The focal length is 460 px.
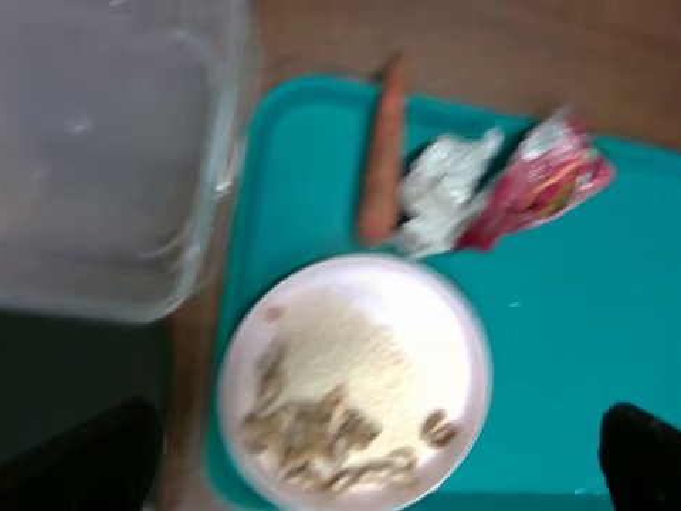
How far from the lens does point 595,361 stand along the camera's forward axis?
14.11 inches

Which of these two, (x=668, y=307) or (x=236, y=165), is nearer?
(x=236, y=165)

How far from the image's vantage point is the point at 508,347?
13.69 inches

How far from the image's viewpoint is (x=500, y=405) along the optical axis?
350mm

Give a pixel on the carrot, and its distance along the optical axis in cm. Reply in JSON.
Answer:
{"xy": [379, 148], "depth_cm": 29.9}

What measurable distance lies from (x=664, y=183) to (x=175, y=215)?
38.0cm

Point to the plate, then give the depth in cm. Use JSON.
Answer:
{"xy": [355, 375], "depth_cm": 32.4}

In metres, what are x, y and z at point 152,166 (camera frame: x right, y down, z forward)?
(-0.119, -0.057, 0.306)

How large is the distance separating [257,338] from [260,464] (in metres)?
0.087

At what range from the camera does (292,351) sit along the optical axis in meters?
0.320

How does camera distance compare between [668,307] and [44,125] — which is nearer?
[44,125]

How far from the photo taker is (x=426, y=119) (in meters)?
0.324

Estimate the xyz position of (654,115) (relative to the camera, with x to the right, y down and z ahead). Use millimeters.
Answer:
(258, -115, 354)

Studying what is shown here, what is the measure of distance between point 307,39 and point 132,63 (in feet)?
0.368

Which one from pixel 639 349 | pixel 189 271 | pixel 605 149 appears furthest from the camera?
pixel 639 349

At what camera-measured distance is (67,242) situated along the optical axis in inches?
11.99

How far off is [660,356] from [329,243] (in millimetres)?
298

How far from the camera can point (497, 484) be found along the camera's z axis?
35.5cm

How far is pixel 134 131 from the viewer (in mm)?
304
